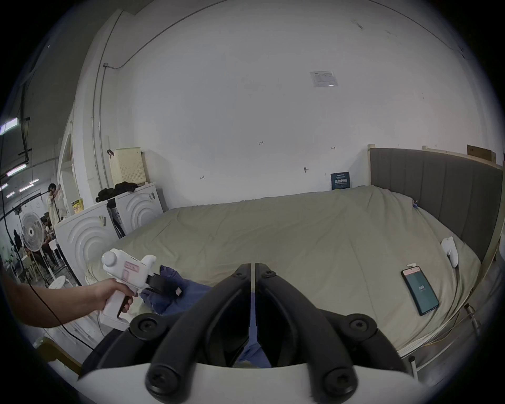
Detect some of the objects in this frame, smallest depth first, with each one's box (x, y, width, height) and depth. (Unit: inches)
1. dark blue book: [331, 172, 19, 18]; 45.6 in
2. white washing machine: [115, 183, 48, 52]; 46.3 in

